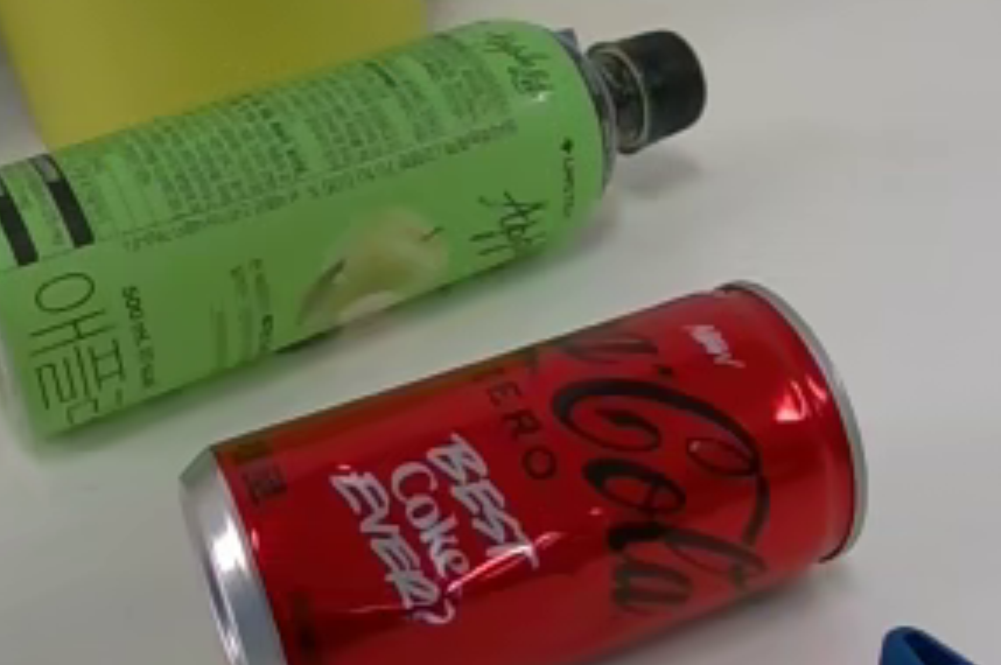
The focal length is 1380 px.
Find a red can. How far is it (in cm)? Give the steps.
Location: (351, 575)
Edges: (219, 618), (850, 408)
Size in pixels = sqrt((850 - 219)^2 + (618 - 408)^2) = 665 px
Physical size: about 10.6 cm
Depth = focal length * physical size / size in pixels = 1380 * 10.6 / 665 = 22.0 cm
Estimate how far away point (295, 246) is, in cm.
32.1
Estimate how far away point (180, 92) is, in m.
0.476
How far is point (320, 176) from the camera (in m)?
0.323
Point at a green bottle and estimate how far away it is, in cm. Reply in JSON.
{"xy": [96, 278], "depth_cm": 30.3}
